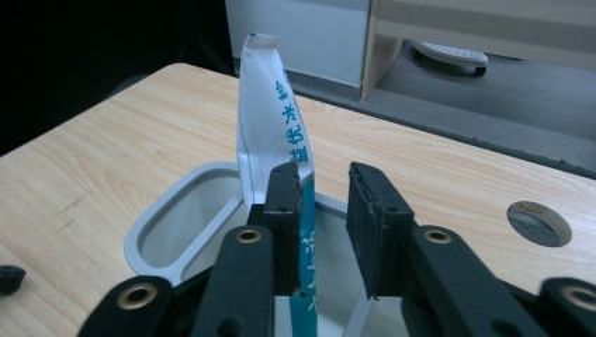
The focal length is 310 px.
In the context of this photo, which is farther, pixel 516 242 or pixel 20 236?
pixel 20 236

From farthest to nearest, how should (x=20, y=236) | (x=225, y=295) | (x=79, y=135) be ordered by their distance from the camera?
(x=79, y=135) → (x=20, y=236) → (x=225, y=295)

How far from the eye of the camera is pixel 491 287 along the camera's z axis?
0.054 meters

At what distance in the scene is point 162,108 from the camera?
0.430m

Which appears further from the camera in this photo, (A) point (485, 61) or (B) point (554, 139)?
(A) point (485, 61)

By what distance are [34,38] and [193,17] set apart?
0.585m

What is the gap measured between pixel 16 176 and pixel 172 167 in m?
0.178

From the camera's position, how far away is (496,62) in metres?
1.664

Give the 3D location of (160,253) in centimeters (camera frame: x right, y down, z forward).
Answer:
(-7.3, 4.5, 16.2)

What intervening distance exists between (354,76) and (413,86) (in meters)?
0.349

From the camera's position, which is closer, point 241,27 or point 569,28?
point 569,28

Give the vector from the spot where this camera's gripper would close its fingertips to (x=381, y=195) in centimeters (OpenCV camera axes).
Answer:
(1.4, 0.1, -3.1)

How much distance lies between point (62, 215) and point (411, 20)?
1.242 metres

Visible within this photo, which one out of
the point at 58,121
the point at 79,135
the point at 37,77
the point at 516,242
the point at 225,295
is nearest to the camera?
the point at 225,295

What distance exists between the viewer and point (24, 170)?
0.350 meters

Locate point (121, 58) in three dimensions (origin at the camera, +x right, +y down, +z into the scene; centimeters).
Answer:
(-83.8, -52.6, 144.7)

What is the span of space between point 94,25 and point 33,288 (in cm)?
141.2

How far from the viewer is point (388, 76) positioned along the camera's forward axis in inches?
63.35

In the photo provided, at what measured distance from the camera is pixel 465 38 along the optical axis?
1096 mm

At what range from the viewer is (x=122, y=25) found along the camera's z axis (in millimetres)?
1384

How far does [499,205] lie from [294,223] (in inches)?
11.25

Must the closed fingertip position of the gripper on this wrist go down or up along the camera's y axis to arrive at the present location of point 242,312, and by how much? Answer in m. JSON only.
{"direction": "down", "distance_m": 0.017}

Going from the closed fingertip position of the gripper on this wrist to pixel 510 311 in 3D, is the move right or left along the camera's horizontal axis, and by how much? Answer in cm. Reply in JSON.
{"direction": "right", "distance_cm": 2.6}

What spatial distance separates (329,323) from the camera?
8.45 inches

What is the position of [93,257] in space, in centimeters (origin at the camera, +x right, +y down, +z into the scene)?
(-18.0, 7.9, 26.7)

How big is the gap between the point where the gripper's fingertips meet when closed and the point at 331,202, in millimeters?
44

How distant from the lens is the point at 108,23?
1.332m
